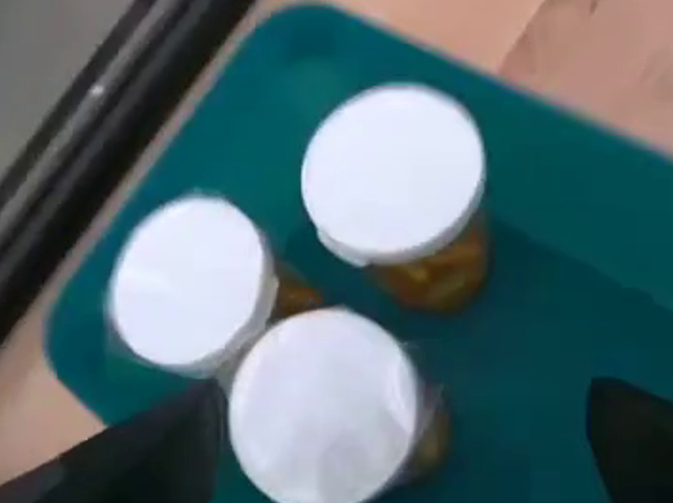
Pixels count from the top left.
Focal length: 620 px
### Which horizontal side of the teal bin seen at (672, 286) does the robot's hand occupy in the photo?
left

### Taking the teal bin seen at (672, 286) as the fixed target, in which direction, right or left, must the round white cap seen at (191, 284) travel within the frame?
right

